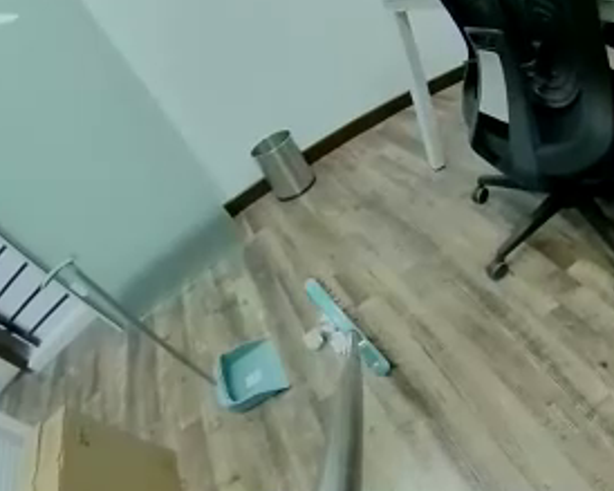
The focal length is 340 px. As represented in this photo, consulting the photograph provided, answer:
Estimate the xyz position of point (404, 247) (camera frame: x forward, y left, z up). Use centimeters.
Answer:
(121.4, -35.5, -0.1)

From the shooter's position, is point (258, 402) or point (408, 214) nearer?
point (258, 402)

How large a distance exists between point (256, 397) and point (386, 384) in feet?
1.367

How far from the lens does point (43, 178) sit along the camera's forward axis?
4.350ft

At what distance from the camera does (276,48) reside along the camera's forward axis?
1684mm

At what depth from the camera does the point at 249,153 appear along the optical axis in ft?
6.224

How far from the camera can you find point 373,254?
126.3 centimetres

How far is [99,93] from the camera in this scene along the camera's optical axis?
1276 millimetres

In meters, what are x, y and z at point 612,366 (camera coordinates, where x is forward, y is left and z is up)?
(0.607, -0.758, -0.257)

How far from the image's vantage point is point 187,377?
1.248m

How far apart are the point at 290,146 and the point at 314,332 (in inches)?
39.50

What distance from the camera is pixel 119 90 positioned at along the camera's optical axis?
1302 millimetres

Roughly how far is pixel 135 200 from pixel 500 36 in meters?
1.486

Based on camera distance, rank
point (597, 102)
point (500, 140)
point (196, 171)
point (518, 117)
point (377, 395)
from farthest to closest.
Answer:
point (196, 171)
point (377, 395)
point (500, 140)
point (518, 117)
point (597, 102)

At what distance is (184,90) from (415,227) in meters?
1.280

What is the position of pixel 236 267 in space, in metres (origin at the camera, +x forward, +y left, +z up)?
(1.624, 0.340, -0.101)

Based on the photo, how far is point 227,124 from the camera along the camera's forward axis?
5.859 feet

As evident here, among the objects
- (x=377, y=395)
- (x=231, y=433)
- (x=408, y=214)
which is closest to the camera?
(x=377, y=395)

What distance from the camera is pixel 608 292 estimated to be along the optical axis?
0.745m

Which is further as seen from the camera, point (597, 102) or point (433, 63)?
point (433, 63)

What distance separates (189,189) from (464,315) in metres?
1.278

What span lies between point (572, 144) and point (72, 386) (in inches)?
93.82

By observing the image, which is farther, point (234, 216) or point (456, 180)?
point (234, 216)
